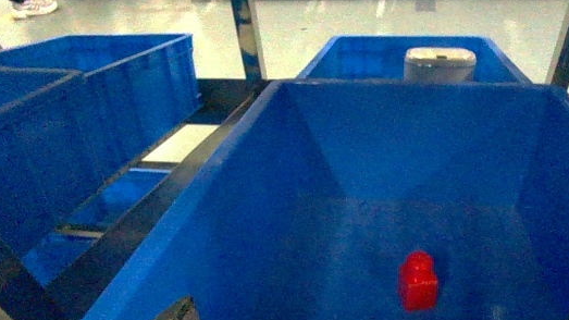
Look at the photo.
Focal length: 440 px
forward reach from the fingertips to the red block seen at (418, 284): 261 mm
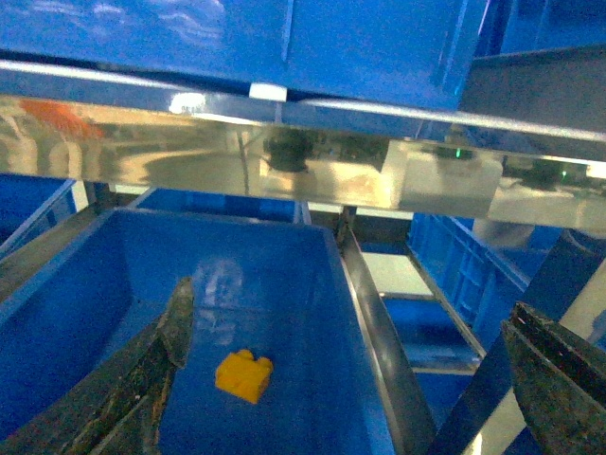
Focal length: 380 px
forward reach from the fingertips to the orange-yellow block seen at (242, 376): 263 mm
